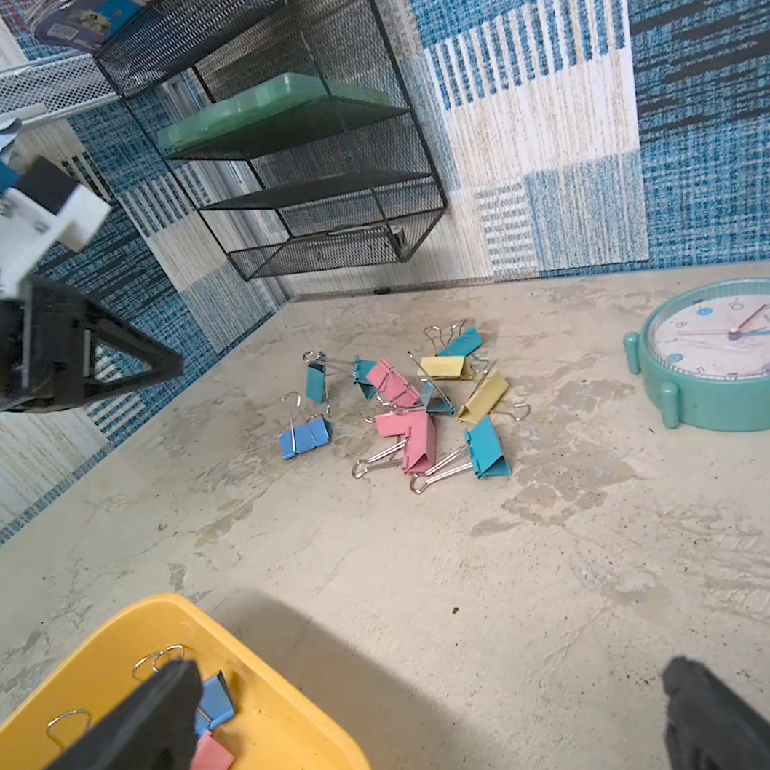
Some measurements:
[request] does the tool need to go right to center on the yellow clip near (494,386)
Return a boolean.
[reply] true
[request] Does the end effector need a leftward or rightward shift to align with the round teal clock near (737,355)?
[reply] right
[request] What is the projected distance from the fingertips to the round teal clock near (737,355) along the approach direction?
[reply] 26 cm
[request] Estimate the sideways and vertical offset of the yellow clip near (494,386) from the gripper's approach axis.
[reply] right by 6 cm, down by 9 cm
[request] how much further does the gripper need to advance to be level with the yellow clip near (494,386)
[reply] 35 cm
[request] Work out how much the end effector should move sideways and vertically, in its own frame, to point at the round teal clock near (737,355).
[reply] right by 21 cm, down by 3 cm
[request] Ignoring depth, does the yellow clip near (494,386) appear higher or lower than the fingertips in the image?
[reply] higher
